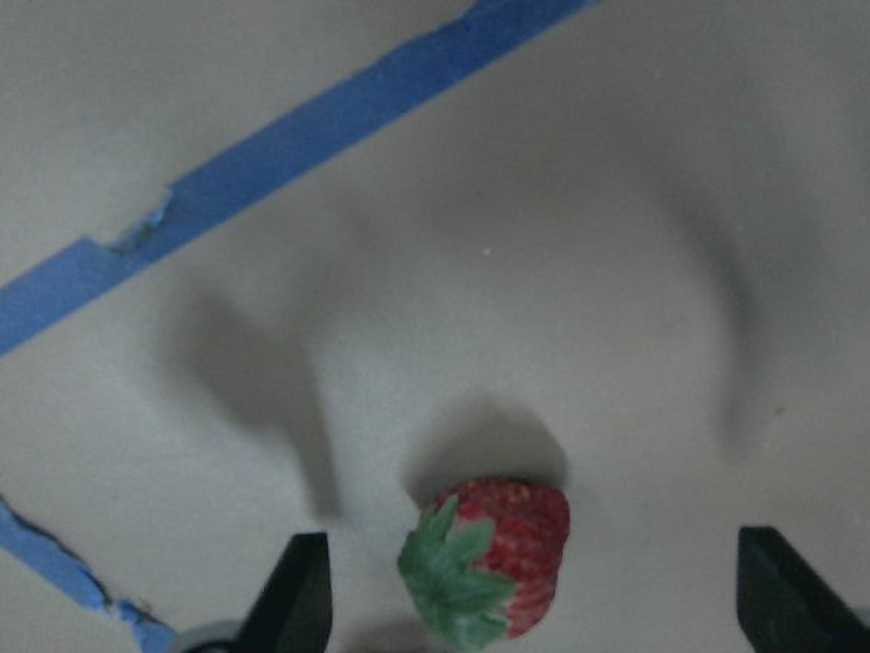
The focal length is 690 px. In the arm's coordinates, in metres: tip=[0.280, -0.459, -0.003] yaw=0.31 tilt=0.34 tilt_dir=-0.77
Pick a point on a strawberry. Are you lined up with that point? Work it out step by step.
Strawberry: pixel (480, 563)
Where the gripper would land: (530, 547)
Offset right in the picture: about -0.015 m
Offset up in the picture: about 0.018 m (measured parallel to the ground, though from here the point appears below the landing spot)
Picture right, in the arm's axes = (cos(yaw), sin(yaw)) = (cos(0.31), sin(0.31)) = (0.952, 0.305)
Picture up, in the arm's axes = (-sin(yaw), cos(yaw)) = (-0.305, 0.952)
Move = offset right * picture right + offset up * picture up = -0.015 * (0.952, 0.305) + 0.018 * (-0.305, 0.952) = (-0.020, 0.013) m
Goal = tip + move = (0.280, -0.459) + (-0.020, 0.013) = (0.260, -0.446) m
Length of the move = sqrt((-0.020)^2 + 0.013^2) = 0.024 m
Lined up (within 0.02 m)? 0.024 >= 0.02, so no
